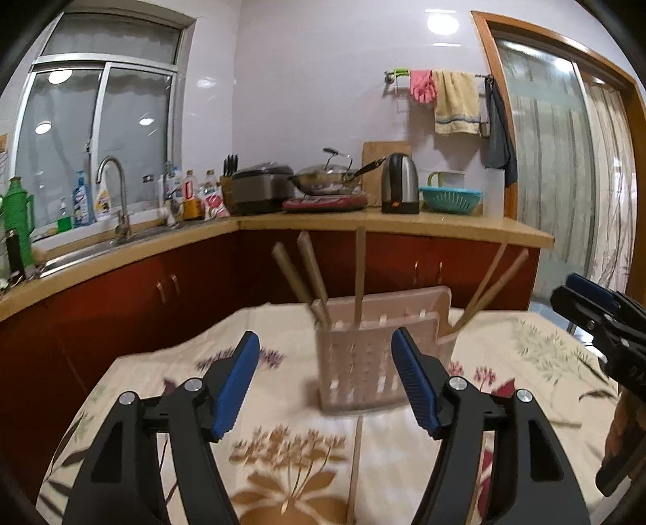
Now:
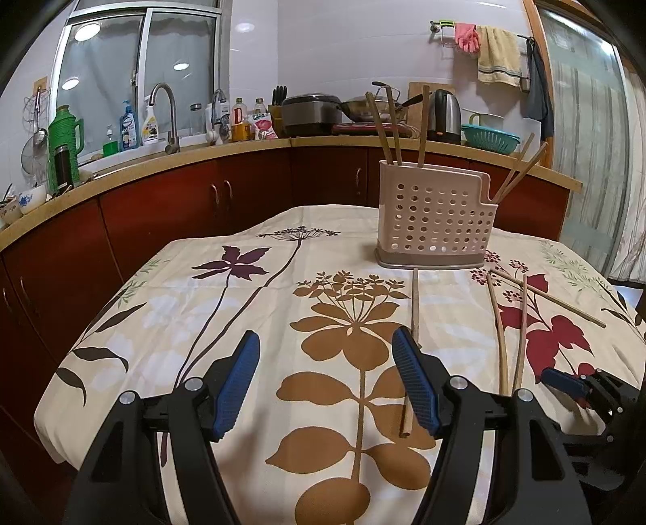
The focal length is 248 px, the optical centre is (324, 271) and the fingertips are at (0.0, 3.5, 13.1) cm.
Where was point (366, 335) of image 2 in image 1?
[301, 512]
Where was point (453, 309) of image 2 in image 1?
[399, 468]
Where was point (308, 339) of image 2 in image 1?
[244, 516]
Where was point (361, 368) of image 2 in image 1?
out of view
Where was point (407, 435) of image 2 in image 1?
out of view
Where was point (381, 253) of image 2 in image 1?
[322, 402]
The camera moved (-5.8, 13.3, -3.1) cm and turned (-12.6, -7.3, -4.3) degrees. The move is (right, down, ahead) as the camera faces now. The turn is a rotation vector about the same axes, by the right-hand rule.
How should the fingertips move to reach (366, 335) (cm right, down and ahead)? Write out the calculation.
Match in image 1: (301, 512)
Lens distortion: too large to triangulate
Depth by eye ≈ 23.7 cm
Right of the camera ≈ 4.1 cm
Down from the camera ≈ 6.3 cm
Offset = (right, down, depth) - fingertips = (4.1, 6.3, 23.7) - (0.0, 3.5, 13.1) = (4.1, 2.8, 10.6) cm
Between the fingers? no
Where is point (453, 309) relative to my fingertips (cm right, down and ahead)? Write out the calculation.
Match in image 1: (399, 468)
Lens distortion: too large to triangulate
Depth by eye ≈ 26.3 cm
Right of the camera ≈ 15.3 cm
Down from the camera ≈ 4.5 cm
Offset = (right, down, depth) - fingertips = (15.3, 4.5, 26.3) - (0.0, 3.5, 13.1) = (15.3, 1.0, 13.2) cm
Between the fingers? no
